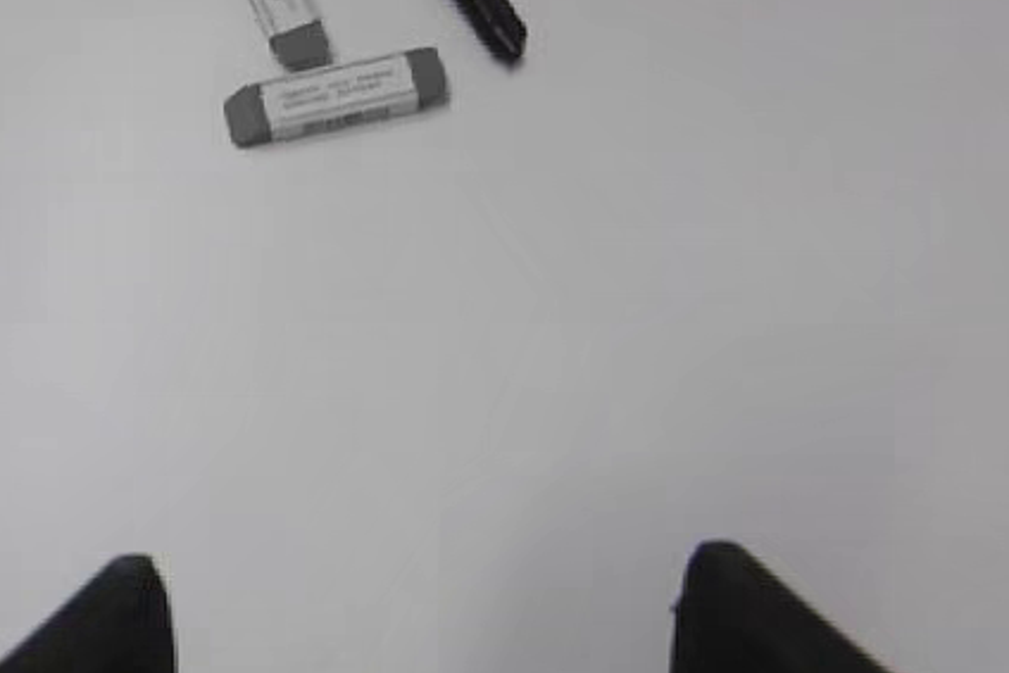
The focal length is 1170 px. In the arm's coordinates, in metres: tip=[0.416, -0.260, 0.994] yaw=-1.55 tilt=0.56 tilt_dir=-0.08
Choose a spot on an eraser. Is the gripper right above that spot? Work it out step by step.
Eraser: pixel (298, 105)
Spot straight below the gripper: (368, 583)
Error right in the picture ≈ -0.021 m
Error up in the picture ≈ 0.136 m
Picture right, in the arm's axes = (cos(yaw), sin(yaw)) = (cos(-1.55), sin(-1.55)) = (0.021, -1.000)
Picture up, in the arm's axes = (-sin(yaw), cos(yaw)) = (1.000, 0.021)
Move = error right * picture right + error up * picture up = -0.021 * (0.021, -1.000) + 0.136 * (1.000, 0.021) = (0.136, 0.024) m
New position = tip + move = (0.416, -0.260) + (0.136, 0.024) = (0.552, -0.236) m
Distance to move = sqrt(0.136^2 + 0.024^2) = 0.138 m
Lined up (within 0.02 m)? 0.138 >= 0.02, so no
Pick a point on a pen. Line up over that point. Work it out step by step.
Pen: pixel (481, 3)
Spot straight below the gripper: (368, 583)
Error right in the picture ≈ 0.033 m
Error up in the picture ≈ 0.170 m
Picture right, in the arm's axes = (cos(yaw), sin(yaw)) = (cos(-1.55), sin(-1.55)) = (0.021, -1.000)
Picture up, in the arm's axes = (-sin(yaw), cos(yaw)) = (1.000, 0.021)
Move = error right * picture right + error up * picture up = 0.033 * (0.021, -1.000) + 0.170 * (1.000, 0.021) = (0.171, -0.029) m
New position = tip + move = (0.416, -0.260) + (0.171, -0.029) = (0.587, -0.289) m
Distance to move = sqrt(0.171^2 + (-0.029)^2) = 0.173 m
Lined up before the move (within 0.02 m)? 0.173 >= 0.02, so no
